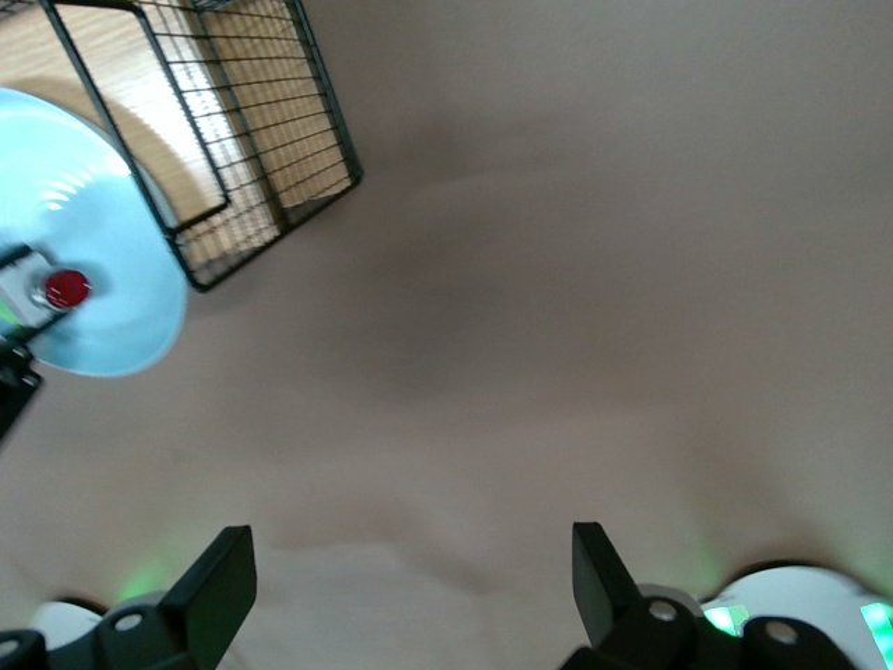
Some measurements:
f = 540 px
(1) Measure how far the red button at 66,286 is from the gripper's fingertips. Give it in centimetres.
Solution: 38.1 centimeters.
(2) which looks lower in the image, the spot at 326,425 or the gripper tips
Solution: The gripper tips.
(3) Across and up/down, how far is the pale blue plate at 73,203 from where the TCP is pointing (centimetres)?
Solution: 24.1 centimeters to the left, 12.7 centimeters up.
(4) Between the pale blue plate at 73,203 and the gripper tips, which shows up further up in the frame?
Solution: The pale blue plate at 73,203.
